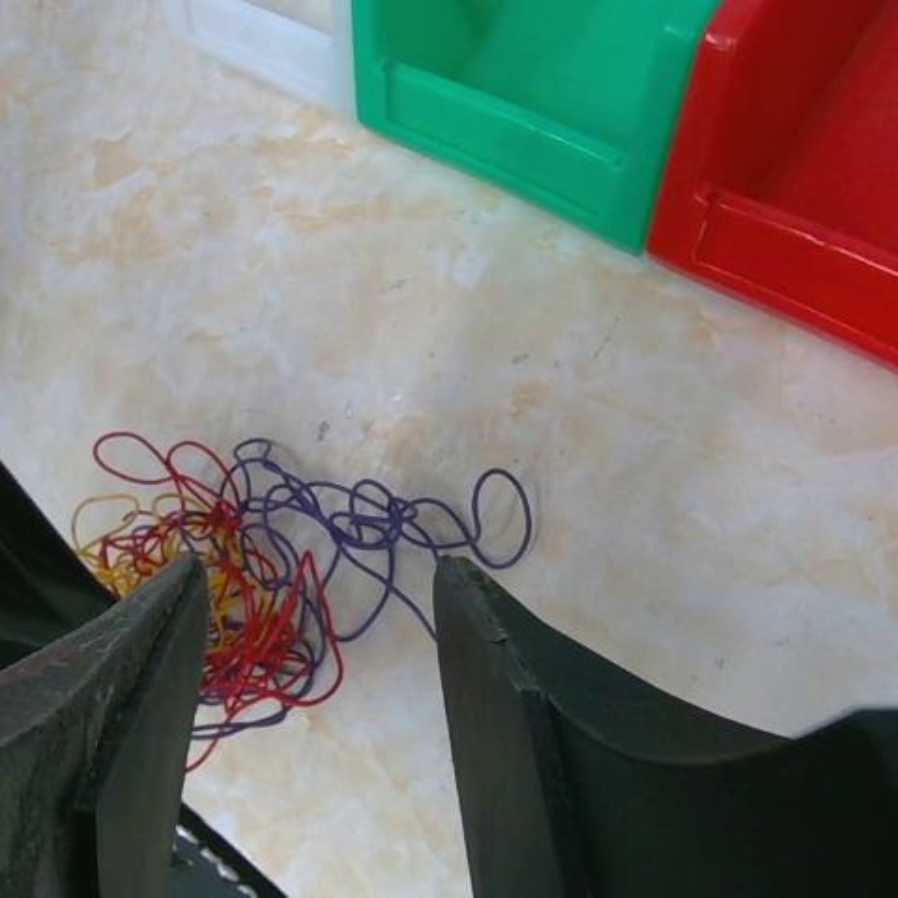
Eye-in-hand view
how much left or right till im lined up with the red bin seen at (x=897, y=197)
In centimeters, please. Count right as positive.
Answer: 16.5
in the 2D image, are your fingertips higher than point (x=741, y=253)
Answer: no
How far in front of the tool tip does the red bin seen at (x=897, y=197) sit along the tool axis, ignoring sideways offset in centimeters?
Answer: 12.6
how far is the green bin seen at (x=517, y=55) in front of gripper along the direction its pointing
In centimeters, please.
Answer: 22.7
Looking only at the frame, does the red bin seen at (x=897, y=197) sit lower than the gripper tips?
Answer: no
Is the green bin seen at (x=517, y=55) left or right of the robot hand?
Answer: right
